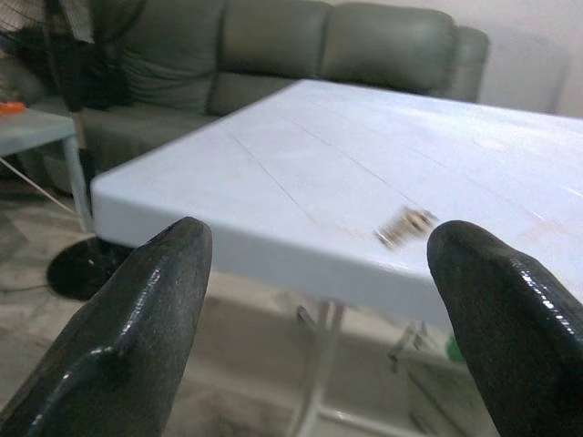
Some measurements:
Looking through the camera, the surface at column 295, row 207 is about 0.294 meters away.
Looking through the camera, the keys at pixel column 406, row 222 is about 0.290 meters away.
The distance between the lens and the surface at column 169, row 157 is 0.353 meters.
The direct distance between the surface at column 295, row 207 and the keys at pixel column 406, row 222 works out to 0.088 meters.
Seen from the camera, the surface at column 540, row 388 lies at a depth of 0.062 meters.
